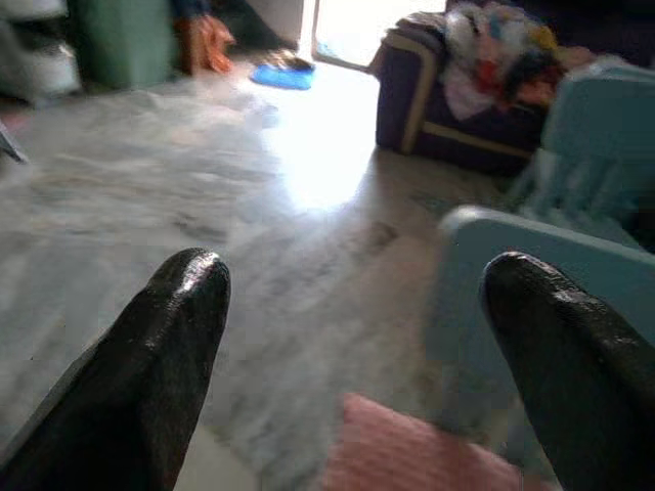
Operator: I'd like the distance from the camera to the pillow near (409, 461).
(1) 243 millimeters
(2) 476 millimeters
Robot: (2) 476 millimeters
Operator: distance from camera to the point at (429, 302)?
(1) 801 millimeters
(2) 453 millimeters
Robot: (2) 453 millimeters
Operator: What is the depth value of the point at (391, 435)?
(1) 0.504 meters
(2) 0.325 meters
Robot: (1) 0.504 meters
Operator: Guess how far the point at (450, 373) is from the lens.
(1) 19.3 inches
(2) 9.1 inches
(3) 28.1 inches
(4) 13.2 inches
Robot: (1) 19.3 inches
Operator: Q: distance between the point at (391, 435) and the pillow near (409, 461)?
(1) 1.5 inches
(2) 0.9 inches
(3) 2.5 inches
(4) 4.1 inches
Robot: (1) 1.5 inches
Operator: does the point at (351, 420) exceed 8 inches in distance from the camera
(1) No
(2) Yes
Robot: (2) Yes
